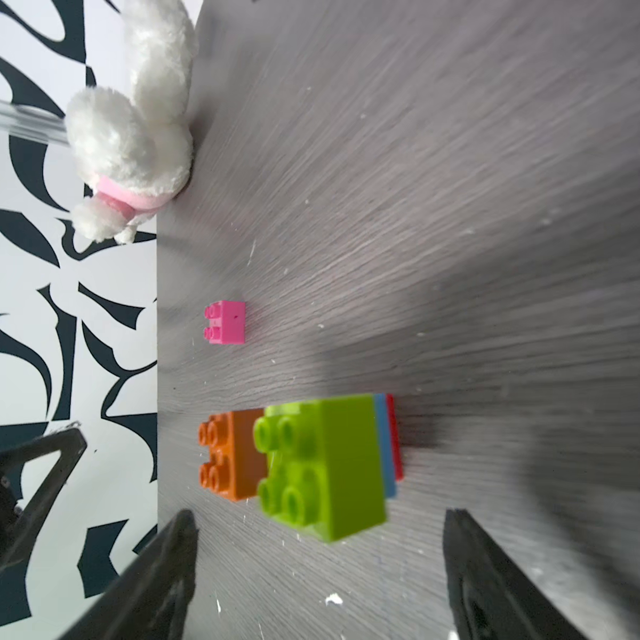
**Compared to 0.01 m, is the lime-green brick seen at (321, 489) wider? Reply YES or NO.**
YES.

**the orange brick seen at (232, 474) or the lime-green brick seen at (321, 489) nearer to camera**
The lime-green brick.

